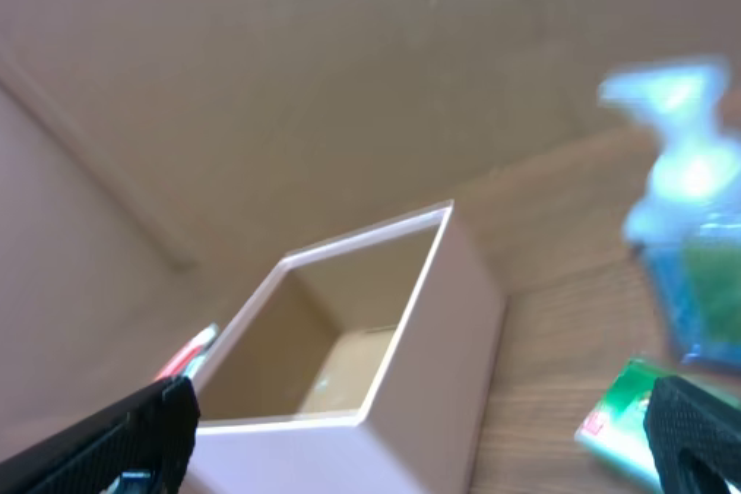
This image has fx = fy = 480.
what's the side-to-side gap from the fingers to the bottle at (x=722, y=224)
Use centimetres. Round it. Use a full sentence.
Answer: Compared with the fingertips, the bottle at (x=722, y=224) sits off to the side by 13 cm to the right.
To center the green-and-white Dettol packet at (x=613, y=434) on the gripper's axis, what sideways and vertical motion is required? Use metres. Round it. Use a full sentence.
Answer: Aligning the claw with the green-and-white Dettol packet at (x=613, y=434) in gripper coordinates takes 0.10 m to the right and 0.12 m down.
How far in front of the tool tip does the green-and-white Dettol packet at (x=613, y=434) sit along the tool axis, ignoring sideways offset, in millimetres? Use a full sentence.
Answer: Measured along the approach axis, the fingertips are short of the green-and-white Dettol packet at (x=613, y=434) by 99 mm.
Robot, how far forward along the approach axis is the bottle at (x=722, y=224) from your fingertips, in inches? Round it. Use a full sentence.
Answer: Along the tool axis, the bottle at (x=722, y=224) sits beyond the tool tip by 5 in.
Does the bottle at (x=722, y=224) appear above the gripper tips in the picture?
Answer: Yes.
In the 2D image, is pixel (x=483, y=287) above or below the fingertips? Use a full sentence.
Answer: In the 2D image, pixel (x=483, y=287) is above the fingertips.
